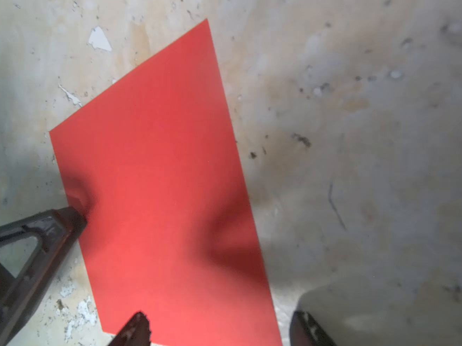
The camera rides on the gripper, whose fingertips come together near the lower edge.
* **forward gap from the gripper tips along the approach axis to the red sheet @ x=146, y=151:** 6 centimetres
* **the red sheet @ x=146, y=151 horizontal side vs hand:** left
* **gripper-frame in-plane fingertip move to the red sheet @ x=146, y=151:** left: 4 centimetres, up: 5 centimetres
